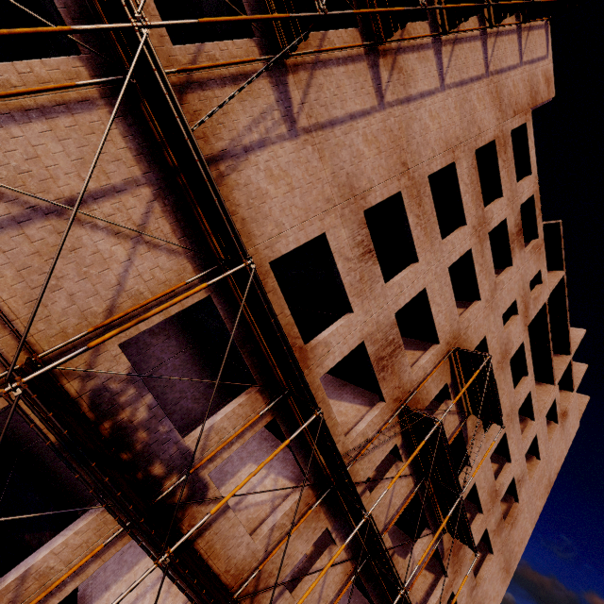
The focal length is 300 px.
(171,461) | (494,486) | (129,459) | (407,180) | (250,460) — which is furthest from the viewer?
(494,486)

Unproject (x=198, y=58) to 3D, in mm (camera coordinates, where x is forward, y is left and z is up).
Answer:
(6789, 2323, 5463)

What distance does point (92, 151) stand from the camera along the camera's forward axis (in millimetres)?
5816

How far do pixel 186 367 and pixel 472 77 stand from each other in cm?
1871

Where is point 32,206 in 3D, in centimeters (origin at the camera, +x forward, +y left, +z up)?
(539, 481, 171)

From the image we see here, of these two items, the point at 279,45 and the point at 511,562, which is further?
the point at 511,562

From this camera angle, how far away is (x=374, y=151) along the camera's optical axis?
33.3ft

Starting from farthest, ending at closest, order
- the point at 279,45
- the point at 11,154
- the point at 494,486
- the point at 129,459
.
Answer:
the point at 494,486 > the point at 279,45 > the point at 129,459 > the point at 11,154

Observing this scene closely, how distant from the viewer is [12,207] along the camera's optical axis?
5246mm

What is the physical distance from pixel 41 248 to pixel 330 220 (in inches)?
275

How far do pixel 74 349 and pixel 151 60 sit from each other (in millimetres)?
5287

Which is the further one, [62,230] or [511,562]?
[511,562]

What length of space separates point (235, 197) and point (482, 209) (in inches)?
504

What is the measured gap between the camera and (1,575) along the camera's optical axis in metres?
7.58

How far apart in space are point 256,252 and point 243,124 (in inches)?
124

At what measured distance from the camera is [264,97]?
7766mm

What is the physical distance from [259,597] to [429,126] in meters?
17.0

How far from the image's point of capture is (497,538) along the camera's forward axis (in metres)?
19.0

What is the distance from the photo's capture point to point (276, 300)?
27.7ft

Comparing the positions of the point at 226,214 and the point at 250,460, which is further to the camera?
the point at 250,460

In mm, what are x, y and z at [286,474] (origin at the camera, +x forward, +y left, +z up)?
(10844, 559, -6184)

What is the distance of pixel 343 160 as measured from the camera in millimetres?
9438

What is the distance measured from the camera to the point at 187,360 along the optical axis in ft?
49.2
